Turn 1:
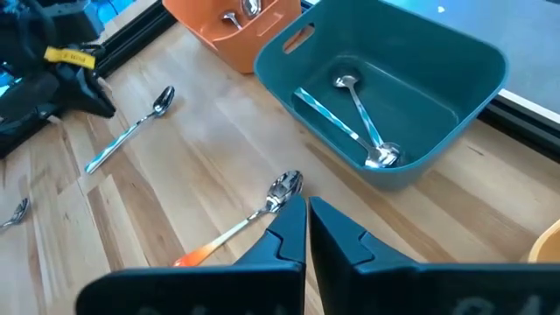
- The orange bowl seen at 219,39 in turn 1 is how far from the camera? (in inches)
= 13.2
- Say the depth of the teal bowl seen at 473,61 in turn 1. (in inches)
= 9.4
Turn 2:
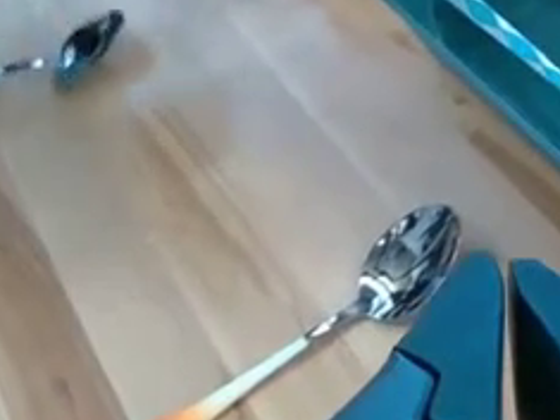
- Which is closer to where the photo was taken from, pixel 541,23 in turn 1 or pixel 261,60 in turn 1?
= pixel 261,60 in turn 1
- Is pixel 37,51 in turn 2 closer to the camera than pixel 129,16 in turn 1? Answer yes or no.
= yes
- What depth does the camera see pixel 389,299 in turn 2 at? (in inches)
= 11.5
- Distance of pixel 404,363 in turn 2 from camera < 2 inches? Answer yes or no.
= no
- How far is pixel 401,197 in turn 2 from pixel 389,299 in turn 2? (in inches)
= 2.0
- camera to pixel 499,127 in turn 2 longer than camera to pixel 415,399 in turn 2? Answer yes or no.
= yes
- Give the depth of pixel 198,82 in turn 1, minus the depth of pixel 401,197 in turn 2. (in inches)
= 4.5
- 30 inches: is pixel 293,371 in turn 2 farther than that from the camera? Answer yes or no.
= no
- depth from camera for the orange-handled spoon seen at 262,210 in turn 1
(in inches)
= 12.0
